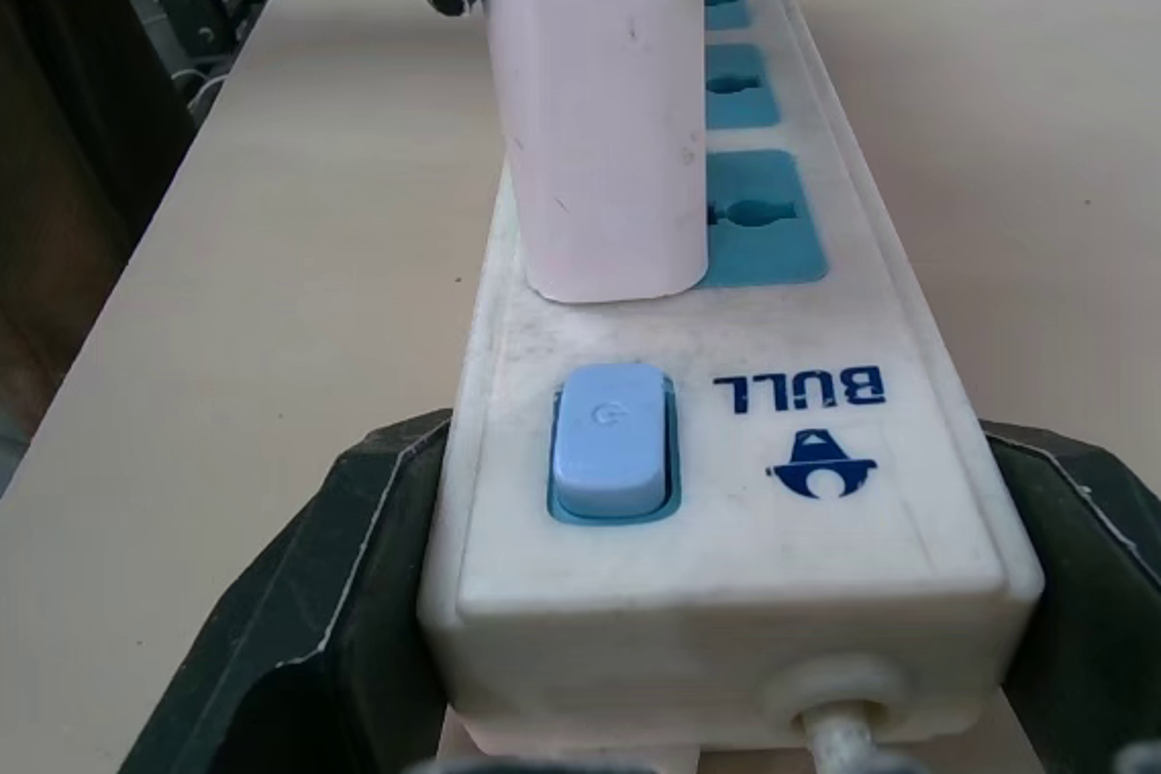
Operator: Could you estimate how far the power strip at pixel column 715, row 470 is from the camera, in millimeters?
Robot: Depth: 79 millimeters.
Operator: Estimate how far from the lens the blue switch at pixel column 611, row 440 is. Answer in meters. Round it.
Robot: About 0.08 meters from the camera.
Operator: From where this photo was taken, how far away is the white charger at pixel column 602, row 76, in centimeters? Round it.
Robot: Approximately 8 centimeters.
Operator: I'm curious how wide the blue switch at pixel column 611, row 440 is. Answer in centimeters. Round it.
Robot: My estimate is 1 centimeter.
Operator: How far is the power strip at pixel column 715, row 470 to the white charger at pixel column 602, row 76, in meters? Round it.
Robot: Best guess: 0.04 meters.
